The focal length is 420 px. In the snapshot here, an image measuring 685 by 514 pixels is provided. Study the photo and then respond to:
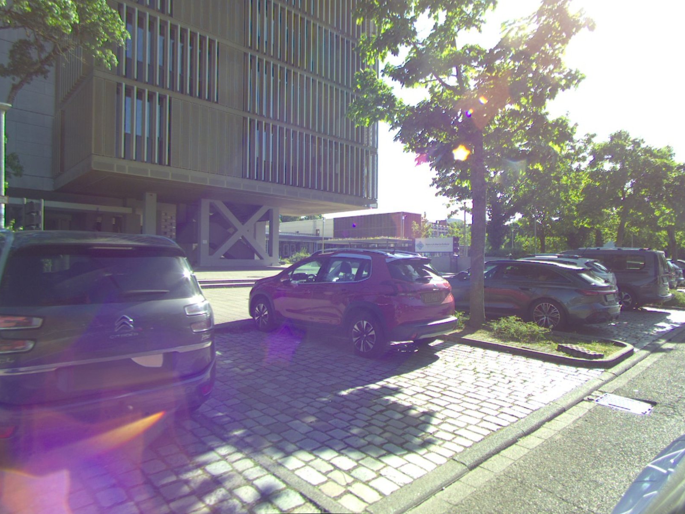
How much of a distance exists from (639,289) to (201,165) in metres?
19.7

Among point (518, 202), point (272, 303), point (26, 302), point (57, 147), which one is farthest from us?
point (518, 202)

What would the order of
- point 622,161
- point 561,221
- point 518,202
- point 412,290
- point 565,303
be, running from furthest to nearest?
point 561,221 > point 518,202 > point 622,161 > point 565,303 > point 412,290

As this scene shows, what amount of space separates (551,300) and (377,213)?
62.9 m

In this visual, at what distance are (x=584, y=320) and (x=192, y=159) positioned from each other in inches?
767

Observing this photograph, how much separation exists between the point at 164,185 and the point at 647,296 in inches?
888

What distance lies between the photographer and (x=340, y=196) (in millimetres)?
29852

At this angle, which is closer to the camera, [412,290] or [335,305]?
[412,290]

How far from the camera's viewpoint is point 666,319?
10914 millimetres

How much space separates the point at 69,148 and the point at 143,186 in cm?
415

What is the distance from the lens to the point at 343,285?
21.7ft

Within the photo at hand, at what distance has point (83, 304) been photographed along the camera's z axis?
106 inches

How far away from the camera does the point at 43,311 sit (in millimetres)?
2564

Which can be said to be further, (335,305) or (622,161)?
(622,161)

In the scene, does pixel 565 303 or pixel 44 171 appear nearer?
pixel 565 303

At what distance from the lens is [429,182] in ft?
97.0

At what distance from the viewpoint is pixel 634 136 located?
14.8 meters

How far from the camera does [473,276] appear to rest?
8.54 metres

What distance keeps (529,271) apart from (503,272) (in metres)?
1.39

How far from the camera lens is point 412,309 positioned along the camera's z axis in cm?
600

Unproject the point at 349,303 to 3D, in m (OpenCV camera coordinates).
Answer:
(0.09, 0.68, 6.48)

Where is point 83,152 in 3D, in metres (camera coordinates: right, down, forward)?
(-12.45, -4.83, 19.69)

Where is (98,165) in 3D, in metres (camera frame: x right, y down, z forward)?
(-11.16, -3.99, 18.77)
